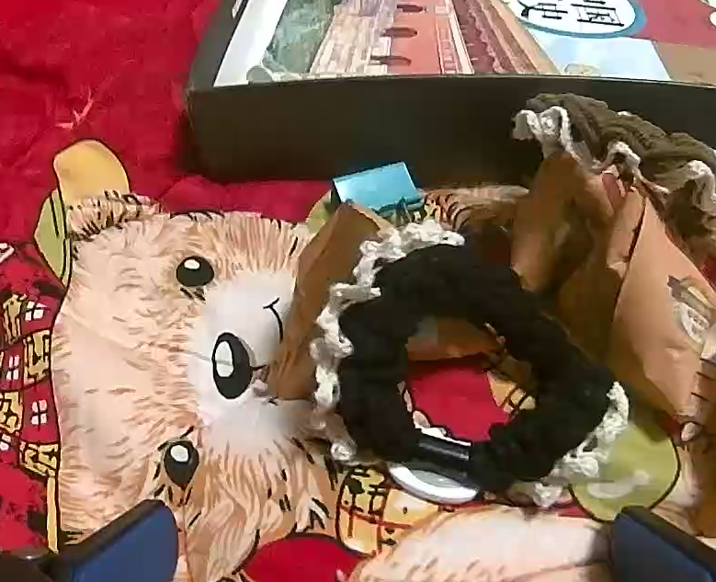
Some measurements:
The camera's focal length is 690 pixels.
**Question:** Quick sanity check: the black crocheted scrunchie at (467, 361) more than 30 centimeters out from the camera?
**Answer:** No

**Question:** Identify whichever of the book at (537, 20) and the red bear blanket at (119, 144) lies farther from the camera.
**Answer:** book

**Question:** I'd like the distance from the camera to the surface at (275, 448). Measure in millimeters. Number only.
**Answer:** 165

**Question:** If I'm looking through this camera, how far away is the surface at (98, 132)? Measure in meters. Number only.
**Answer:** 0.262

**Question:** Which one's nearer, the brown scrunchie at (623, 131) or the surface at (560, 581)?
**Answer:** surface at (560, 581)

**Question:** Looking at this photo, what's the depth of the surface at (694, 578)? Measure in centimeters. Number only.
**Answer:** 9.1

